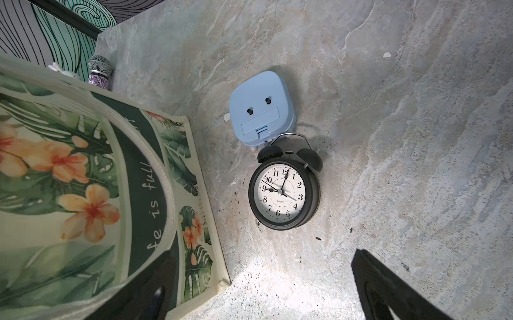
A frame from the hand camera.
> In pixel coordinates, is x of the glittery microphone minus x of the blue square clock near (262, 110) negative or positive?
negative
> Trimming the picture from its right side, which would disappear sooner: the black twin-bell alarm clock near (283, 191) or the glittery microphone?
the black twin-bell alarm clock
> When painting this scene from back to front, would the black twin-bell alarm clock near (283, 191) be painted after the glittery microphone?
yes
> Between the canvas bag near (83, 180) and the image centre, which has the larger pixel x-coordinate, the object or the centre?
the centre
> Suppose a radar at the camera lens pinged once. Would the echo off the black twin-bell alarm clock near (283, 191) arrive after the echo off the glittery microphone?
no
